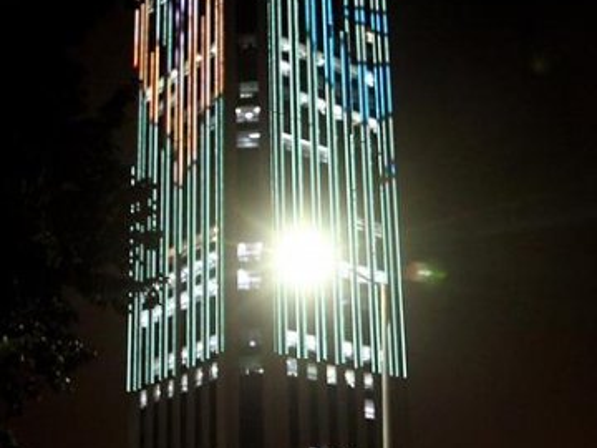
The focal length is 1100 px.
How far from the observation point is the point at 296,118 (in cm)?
6812

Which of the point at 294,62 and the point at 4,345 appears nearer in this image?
the point at 4,345

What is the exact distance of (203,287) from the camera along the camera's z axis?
66559 mm

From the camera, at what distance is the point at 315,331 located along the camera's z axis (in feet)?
215

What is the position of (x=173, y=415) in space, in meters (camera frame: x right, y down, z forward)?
(-7.87, 12.04, 69.13)

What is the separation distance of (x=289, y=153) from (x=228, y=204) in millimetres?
4970

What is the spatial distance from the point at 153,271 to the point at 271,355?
30.4 ft

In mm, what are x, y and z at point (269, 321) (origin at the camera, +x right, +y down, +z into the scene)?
(-1695, 5662, 64258)

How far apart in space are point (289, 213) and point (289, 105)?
7.40 metres

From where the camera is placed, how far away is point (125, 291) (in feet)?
50.2

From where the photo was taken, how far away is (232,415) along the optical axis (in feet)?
212

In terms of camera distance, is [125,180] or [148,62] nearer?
[125,180]

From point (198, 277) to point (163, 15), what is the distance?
59.5 feet

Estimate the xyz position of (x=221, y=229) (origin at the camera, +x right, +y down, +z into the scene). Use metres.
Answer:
(-4.61, 0.35, 65.72)

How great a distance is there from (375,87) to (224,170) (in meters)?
11.5

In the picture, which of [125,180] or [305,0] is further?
[305,0]

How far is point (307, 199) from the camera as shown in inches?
2612

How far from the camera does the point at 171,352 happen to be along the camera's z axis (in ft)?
229

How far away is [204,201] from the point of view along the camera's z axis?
67.7 metres

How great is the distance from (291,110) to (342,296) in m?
12.0

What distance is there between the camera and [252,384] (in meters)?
64.8
